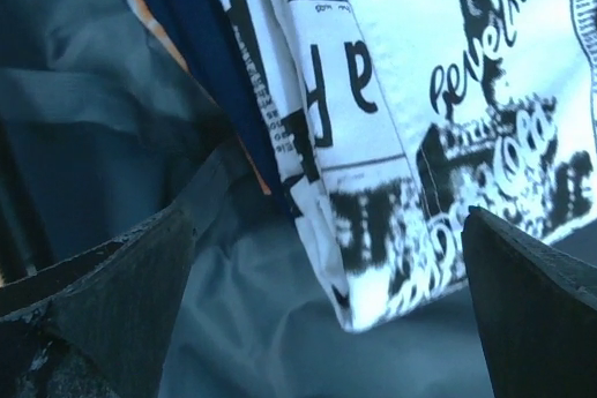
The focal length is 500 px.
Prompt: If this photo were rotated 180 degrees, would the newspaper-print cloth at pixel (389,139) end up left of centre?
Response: Yes

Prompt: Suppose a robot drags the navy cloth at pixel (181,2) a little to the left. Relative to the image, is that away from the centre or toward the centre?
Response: Away from the centre

